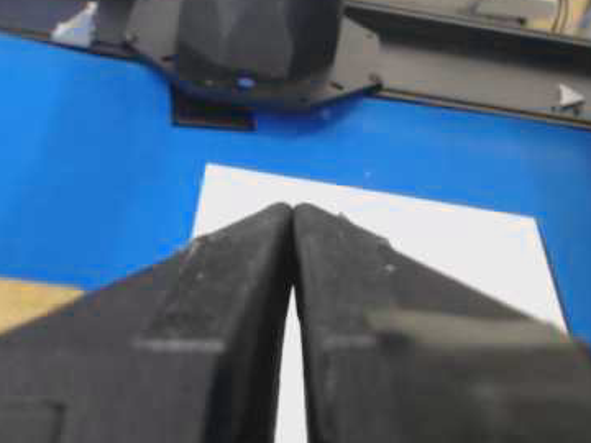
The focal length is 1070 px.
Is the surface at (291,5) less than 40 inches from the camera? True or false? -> true
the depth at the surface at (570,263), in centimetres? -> 63.3 centimetres
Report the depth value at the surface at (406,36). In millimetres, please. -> 846 millimetres
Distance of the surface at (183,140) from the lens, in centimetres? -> 66.0 centimetres
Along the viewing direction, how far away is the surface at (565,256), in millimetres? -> 636 millimetres
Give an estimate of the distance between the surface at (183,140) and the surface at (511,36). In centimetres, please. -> 31.7 centimetres
